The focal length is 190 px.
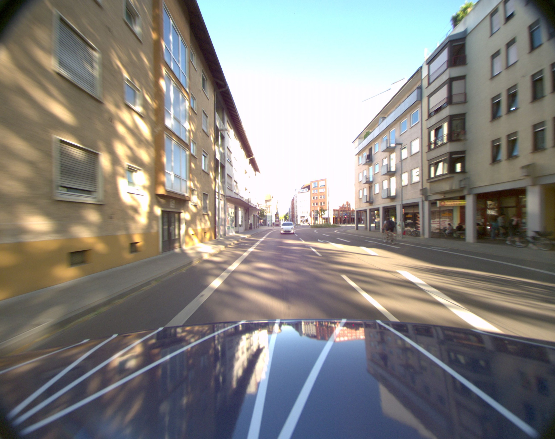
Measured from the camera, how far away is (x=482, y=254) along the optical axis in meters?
10.0

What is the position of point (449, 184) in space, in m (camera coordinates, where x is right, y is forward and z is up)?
(12.47, 14.24, 2.70)

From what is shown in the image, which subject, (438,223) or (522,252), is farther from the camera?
(438,223)

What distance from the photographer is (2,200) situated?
12.0ft

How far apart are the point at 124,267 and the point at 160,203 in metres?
3.05

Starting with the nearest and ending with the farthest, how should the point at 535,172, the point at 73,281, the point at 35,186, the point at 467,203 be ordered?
the point at 35,186 < the point at 73,281 < the point at 535,172 < the point at 467,203

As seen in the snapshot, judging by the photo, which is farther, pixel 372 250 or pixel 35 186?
pixel 372 250

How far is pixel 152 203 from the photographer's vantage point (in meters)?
7.95

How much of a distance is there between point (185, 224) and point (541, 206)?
18.5 metres

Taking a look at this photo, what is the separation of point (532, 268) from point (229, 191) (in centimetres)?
2035

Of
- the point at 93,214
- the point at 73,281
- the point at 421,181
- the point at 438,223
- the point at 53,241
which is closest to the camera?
the point at 53,241

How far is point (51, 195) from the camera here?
444cm

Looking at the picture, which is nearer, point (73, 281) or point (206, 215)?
point (73, 281)

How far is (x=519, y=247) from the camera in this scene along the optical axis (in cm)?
1060

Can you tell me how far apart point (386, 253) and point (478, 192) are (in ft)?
28.7

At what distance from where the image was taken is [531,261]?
8255 mm

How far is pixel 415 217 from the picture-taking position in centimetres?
2325

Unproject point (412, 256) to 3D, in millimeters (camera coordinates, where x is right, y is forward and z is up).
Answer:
(6456, 9419, -1657)

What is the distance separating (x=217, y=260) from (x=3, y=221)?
5.68 m

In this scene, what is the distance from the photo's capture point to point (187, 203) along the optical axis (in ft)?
36.3

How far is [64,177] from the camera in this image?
4813 mm

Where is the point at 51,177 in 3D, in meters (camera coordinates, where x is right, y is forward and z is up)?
(-5.19, 4.45, 1.00)

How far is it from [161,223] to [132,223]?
1.95 meters
